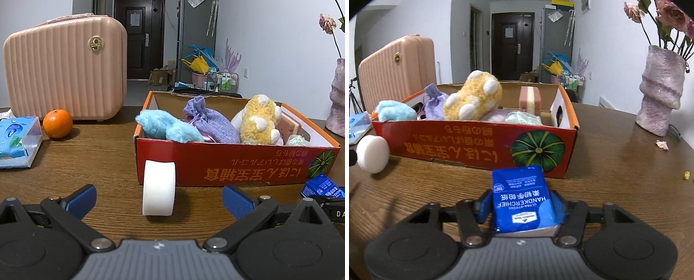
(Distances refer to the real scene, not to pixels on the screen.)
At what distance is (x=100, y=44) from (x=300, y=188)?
1.451ft

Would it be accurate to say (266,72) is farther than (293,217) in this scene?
Yes

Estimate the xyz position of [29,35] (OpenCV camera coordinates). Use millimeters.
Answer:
(-308, -229, 301)

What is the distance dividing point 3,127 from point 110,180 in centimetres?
22.0

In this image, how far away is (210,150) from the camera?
0.230 meters

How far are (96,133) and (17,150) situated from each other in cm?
17.4

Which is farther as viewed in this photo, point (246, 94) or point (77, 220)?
point (246, 94)

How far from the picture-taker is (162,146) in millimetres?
227

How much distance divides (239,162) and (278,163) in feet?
0.201

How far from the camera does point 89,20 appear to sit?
314 mm

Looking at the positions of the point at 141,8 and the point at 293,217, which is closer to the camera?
the point at 293,217

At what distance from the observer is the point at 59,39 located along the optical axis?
32.0 centimetres

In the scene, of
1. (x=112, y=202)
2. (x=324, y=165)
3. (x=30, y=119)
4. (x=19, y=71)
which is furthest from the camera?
(x=19, y=71)

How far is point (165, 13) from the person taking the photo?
151.94 inches

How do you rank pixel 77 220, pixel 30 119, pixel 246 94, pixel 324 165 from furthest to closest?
pixel 246 94, pixel 30 119, pixel 324 165, pixel 77 220

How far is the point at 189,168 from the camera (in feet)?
0.800

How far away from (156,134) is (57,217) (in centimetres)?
17.3

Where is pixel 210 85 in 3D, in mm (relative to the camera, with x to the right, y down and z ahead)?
(434, -627, 2177)

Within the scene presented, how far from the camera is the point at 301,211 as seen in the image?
7.7cm

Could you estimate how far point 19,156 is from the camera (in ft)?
0.793

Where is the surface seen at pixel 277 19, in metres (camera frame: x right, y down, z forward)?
(0.772, -0.861, 1.082)

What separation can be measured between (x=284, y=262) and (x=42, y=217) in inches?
4.13

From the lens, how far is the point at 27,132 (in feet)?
0.865
